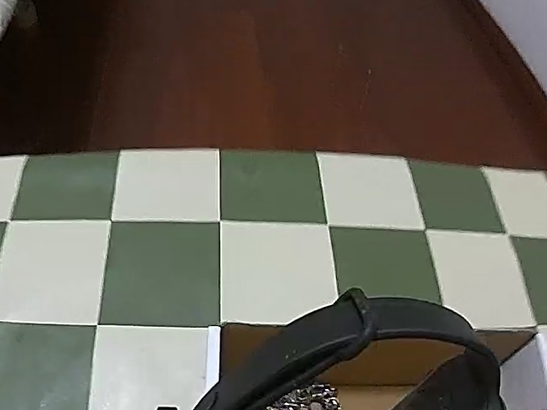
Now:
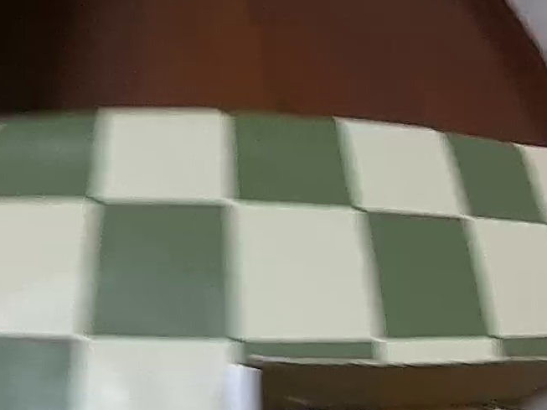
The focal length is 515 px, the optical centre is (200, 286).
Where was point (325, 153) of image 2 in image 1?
[305, 180]
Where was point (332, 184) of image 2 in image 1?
[310, 205]
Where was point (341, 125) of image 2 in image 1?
[318, 156]
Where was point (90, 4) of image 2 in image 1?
[110, 54]
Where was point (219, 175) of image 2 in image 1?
[212, 199]
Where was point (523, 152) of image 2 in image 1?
[488, 173]
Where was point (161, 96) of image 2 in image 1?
[176, 141]
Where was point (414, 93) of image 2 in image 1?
[414, 132]
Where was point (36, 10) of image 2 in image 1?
[60, 60]
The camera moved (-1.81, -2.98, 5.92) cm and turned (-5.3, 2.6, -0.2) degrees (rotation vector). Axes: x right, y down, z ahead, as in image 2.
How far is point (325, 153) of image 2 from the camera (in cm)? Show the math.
Match in image 1: (305, 180)
Lens distortion: too large to triangulate
Depth by eye ≈ 30.2 cm
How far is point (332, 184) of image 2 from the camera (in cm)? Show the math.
Match in image 1: (310, 205)
Lens distortion: too large to triangulate
Depth by eye ≈ 29.3 cm
